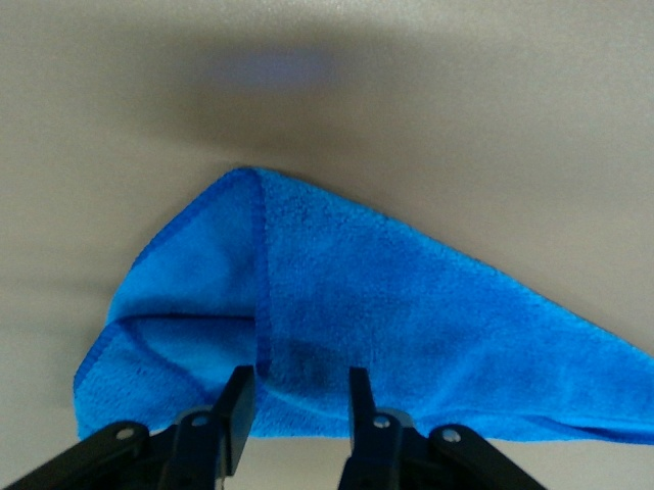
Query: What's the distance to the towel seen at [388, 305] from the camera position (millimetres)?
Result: 162
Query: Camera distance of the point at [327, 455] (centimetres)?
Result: 22.3
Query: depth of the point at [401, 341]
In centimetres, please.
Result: 16.9
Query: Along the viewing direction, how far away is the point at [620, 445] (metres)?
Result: 0.228
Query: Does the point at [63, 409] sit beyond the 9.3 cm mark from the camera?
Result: yes
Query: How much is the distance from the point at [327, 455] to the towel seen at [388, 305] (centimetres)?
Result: 11.5
